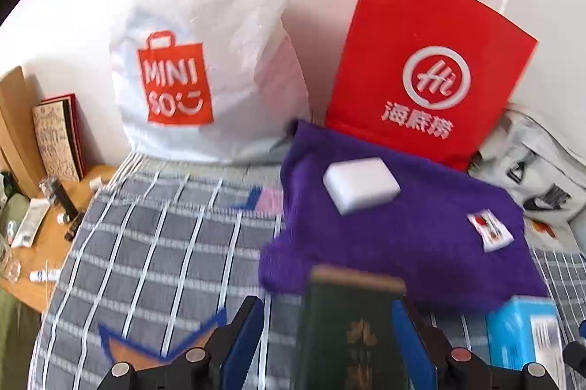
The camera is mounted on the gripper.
- To bring the dark green box at pixel (355,354) over to the small white packet, does the robot need to move it down or up in the image?
[A] up [B] down
- A
- The dark green box at pixel (355,354) stays put while the red paper bag at pixel (425,59) is moved to it. Is that move closer to the camera or farther from the camera?
[A] farther [B] closer
- B
- If the purple towel at pixel (403,235) stays put, which way does the blue box at pixel (525,337) go to reach it, right or left?
[A] right [B] left
- B
